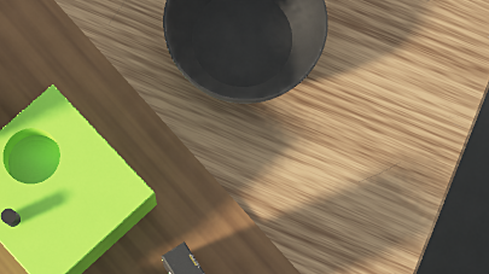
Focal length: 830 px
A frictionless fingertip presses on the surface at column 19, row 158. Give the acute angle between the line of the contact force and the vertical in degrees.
0

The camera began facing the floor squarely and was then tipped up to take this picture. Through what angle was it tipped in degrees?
15

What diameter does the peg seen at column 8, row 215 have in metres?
0.007

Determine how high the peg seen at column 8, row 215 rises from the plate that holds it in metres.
0.011

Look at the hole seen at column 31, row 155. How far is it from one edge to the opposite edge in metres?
0.029

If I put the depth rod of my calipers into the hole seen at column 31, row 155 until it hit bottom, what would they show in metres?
0.014

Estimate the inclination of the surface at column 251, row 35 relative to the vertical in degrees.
90

